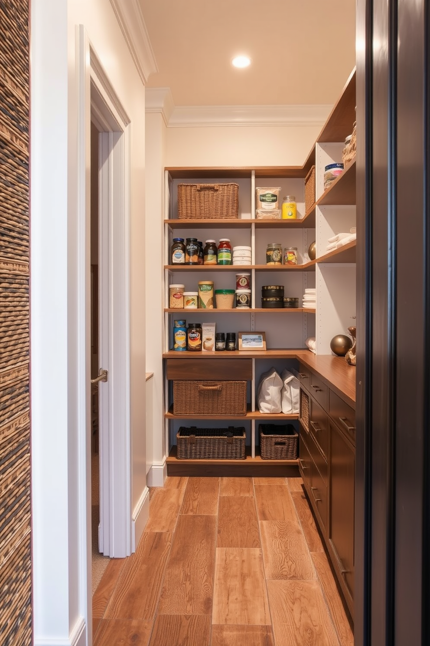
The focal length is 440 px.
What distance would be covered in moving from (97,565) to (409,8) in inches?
92.7

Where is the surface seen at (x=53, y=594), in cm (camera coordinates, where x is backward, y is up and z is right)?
(-133, -82, -49)

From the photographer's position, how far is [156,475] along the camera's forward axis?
3090 millimetres

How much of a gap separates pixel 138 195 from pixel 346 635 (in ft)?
7.24

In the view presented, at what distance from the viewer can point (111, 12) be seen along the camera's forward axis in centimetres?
188

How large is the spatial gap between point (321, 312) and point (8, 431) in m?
2.19

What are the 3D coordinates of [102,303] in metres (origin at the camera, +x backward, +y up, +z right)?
(-2.15, 0.09, -0.55)

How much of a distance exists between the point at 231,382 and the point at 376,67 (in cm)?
260

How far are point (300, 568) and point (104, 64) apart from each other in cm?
238

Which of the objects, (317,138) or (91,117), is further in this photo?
(317,138)

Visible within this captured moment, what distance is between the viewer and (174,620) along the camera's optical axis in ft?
5.75

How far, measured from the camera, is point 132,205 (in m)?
2.25

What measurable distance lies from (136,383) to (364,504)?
5.67 feet

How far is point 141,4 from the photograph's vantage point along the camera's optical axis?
221 centimetres

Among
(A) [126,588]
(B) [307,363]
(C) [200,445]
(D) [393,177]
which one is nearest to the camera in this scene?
(D) [393,177]

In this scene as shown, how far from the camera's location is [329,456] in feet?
6.67

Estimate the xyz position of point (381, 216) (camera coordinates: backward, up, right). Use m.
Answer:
(-0.74, 0.18, 0.28)

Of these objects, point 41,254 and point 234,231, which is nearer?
point 41,254

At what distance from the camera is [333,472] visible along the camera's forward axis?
1942mm

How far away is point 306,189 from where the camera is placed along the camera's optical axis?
332 cm

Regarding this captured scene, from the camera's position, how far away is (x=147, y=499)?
102 inches

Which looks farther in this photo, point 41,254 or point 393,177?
point 41,254

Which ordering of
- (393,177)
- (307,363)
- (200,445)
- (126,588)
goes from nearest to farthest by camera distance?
(393,177), (126,588), (307,363), (200,445)
